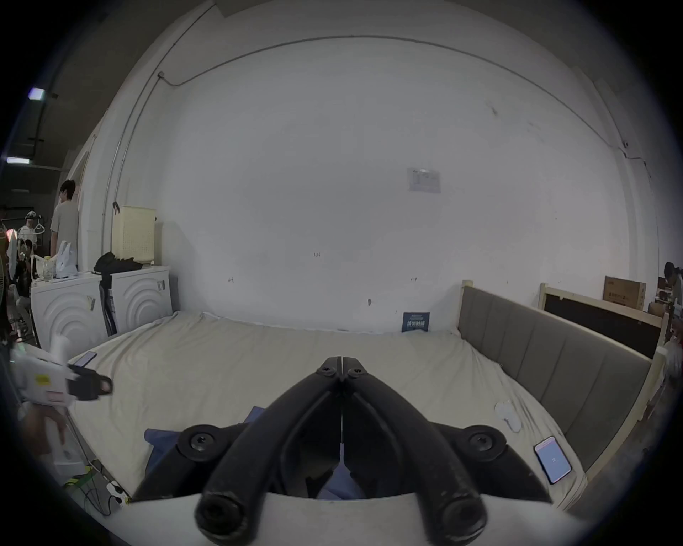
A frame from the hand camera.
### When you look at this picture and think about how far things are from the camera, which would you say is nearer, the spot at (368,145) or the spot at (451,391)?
the spot at (451,391)

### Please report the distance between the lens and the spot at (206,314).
122.2 centimeters

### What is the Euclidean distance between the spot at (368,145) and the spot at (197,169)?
139.4 centimeters

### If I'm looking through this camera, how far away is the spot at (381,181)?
116.3 centimeters

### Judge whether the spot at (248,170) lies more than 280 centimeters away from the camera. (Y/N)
N

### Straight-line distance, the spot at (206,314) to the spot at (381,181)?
149.3 centimeters

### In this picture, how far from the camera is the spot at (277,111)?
117.6 centimeters

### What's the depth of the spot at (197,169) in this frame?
128.0 centimeters

